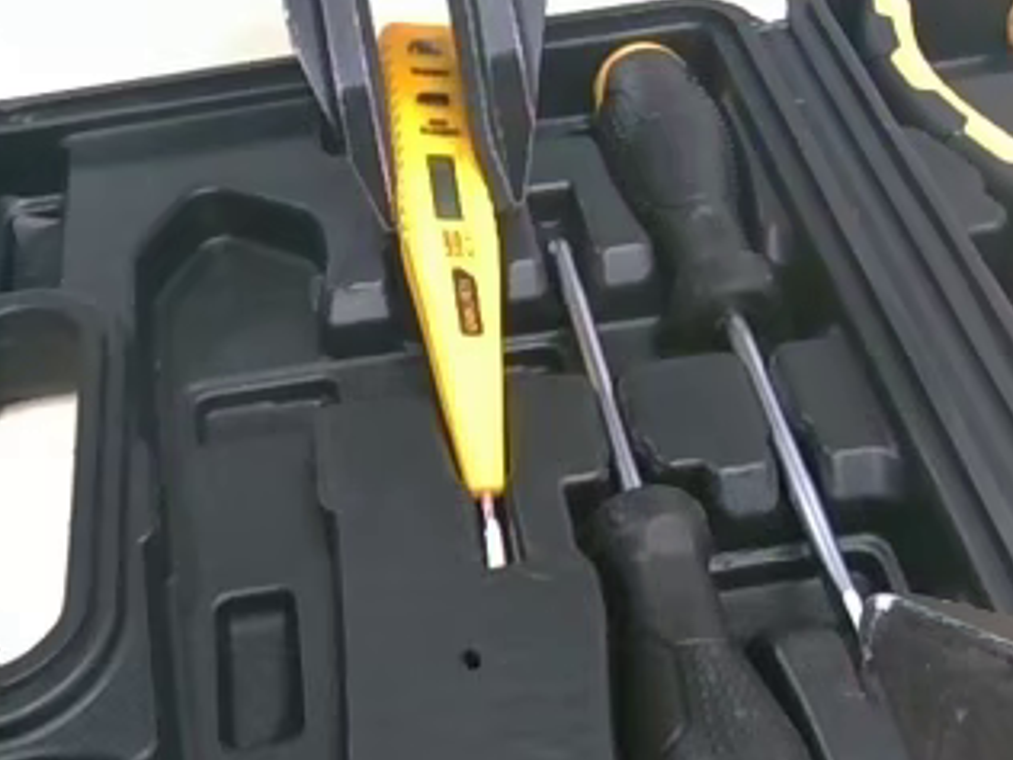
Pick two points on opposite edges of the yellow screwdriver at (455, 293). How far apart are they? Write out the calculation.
True span ≈ 1.7 cm
Edges: (413, 299), (502, 288)
Apparent span = √((502 − 413)² + (299 − 288)²) = 90 px
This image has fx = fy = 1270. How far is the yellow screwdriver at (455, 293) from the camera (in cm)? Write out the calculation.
Distance from the camera = focal length × true span ÷ apparent span = 1270 × 1.7 ÷ 90 = 24.0 cm
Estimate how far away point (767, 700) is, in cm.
18.0
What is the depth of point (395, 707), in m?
0.187
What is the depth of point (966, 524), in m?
0.191
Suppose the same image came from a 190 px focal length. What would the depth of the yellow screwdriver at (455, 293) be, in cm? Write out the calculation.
Distance from the camera = focal length × true span ÷ apparent span = 190 × 1.7 ÷ 90 = 3.6 cm
